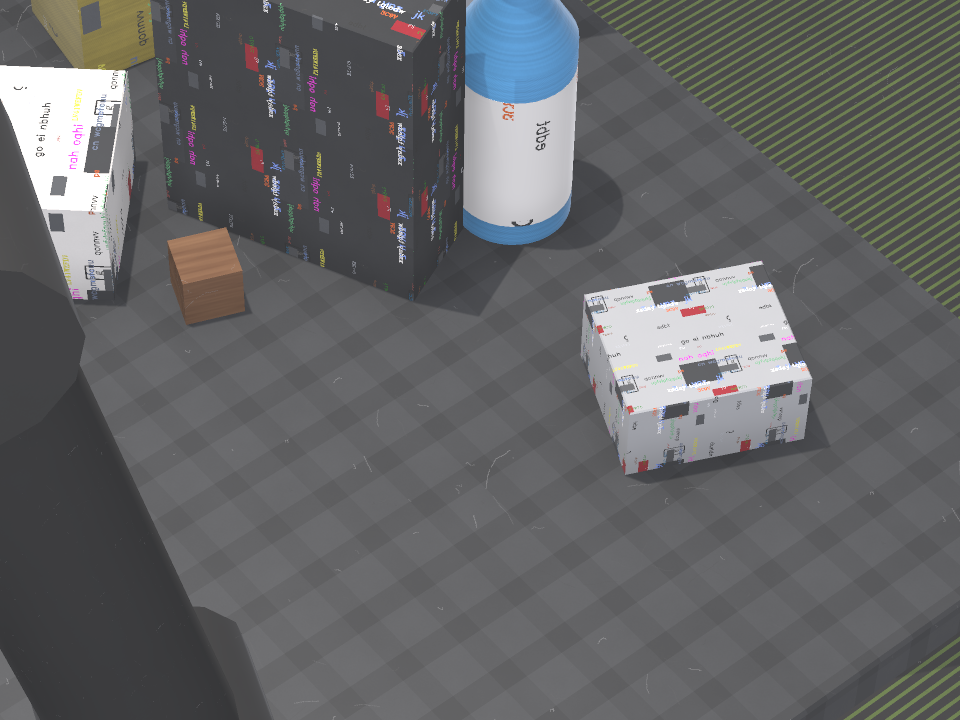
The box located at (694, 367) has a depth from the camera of 1.71 meters.
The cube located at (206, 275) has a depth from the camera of 1.77 meters.
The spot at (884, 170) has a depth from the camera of 2.92 meters.
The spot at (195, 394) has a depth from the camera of 1.76 meters.
